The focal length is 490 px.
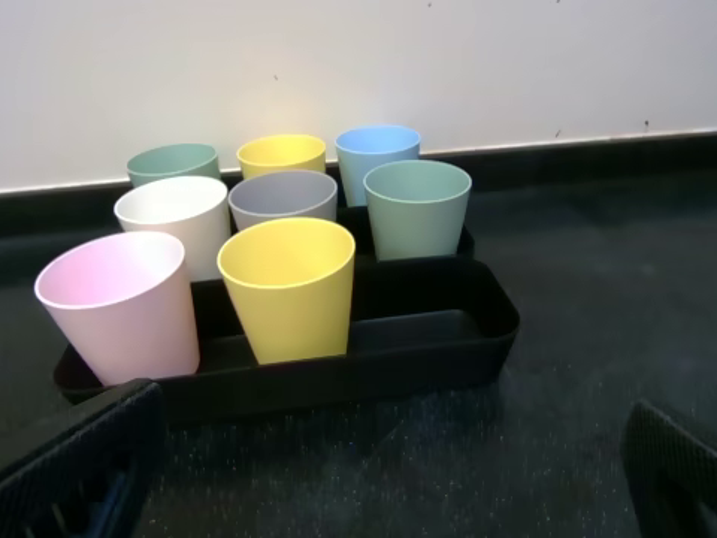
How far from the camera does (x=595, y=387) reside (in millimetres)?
286

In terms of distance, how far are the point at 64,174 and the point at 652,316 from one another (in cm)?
52.4

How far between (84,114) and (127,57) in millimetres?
68

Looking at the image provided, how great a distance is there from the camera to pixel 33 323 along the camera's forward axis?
0.374 metres

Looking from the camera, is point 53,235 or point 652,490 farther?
point 53,235

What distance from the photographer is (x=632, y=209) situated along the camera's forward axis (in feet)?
1.572

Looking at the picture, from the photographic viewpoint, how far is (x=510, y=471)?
242mm

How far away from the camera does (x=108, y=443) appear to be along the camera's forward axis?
0.082 metres

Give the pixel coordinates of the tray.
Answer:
[477,336]

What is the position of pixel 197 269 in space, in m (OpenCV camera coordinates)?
(-0.112, 0.001, 0.341)

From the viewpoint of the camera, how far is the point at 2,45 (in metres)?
0.410

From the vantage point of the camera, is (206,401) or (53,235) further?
(53,235)

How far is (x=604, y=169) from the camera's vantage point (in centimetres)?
52.3

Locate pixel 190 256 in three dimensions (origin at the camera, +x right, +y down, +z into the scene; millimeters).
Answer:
(-114, -9, 333)

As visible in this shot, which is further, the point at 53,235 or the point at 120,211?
the point at 53,235

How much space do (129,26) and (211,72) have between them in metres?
0.073

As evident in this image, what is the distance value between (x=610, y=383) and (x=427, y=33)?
13.08 inches

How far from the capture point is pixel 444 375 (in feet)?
0.902
